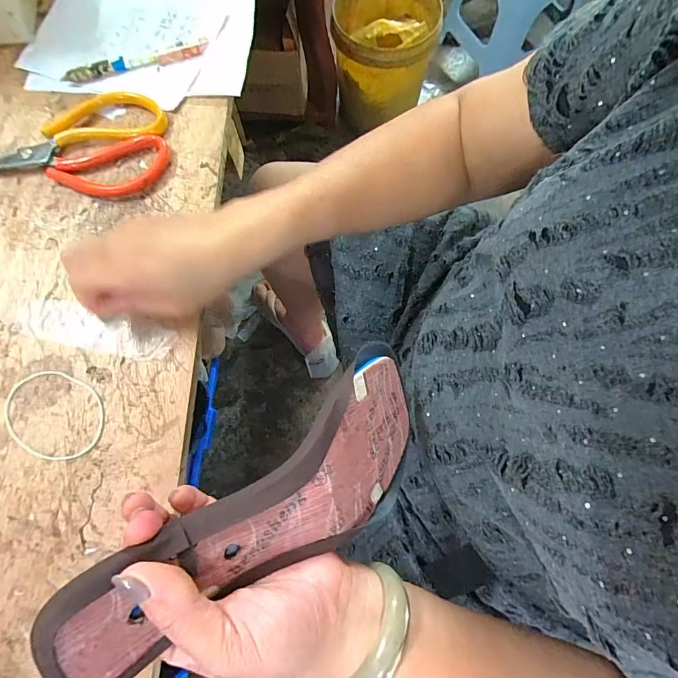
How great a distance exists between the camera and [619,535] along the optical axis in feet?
0.526

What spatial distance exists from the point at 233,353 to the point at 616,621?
37.22 inches

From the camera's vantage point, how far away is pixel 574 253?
0.192 m

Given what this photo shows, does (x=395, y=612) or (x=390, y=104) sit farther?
(x=390, y=104)

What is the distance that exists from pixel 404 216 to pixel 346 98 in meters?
0.914

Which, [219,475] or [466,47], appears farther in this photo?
[466,47]

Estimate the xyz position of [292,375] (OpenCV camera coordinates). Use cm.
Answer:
(-11.9, 9.5, 101.9)

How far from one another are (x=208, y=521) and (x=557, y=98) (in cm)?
31.0

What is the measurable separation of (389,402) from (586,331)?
133 millimetres

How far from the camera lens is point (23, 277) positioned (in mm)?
332

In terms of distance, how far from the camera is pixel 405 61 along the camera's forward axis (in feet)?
3.173

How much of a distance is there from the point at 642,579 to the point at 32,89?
0.580 m

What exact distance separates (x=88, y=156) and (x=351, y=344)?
0.321m

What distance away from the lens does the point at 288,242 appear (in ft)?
0.992

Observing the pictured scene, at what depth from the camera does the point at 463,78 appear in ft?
4.297

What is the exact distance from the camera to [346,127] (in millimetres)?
1171

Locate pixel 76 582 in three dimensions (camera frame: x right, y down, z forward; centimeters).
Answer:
(-11.2, 10.4, 16.8)

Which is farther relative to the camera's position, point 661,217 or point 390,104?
point 390,104

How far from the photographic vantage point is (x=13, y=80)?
38.6 centimetres

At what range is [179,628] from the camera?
170 mm

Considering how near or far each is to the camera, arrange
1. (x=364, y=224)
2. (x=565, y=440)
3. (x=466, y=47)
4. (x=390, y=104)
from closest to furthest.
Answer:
(x=565, y=440)
(x=364, y=224)
(x=390, y=104)
(x=466, y=47)

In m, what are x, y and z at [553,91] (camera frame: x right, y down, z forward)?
(0.131, -0.150, 0.241)

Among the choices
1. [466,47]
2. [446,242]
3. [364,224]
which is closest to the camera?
[364,224]
